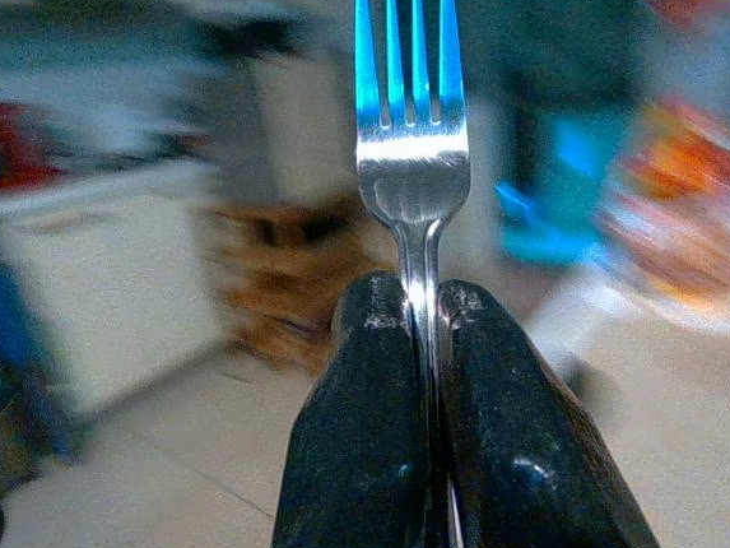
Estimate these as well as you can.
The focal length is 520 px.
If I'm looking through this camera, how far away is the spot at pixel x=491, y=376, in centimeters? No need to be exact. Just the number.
7
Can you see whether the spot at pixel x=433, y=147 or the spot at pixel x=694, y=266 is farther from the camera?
spot at pixel x=694, y=266
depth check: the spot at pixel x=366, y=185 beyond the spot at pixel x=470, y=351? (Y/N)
Y
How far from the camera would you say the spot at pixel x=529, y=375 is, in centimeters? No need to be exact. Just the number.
7
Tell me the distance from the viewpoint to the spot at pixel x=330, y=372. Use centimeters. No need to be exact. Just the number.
7
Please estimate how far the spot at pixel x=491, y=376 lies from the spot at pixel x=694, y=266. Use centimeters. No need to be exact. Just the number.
37
